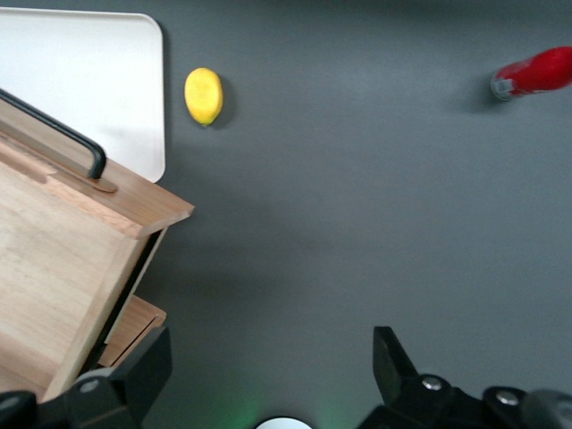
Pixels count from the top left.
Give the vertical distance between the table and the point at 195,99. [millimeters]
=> about 40 mm
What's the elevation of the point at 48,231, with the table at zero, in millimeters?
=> about 213 mm
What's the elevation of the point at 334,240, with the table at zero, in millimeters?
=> about 0 mm
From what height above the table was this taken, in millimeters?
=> about 589 mm
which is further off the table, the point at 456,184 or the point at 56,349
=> the point at 56,349
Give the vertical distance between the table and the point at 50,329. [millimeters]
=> about 214 mm
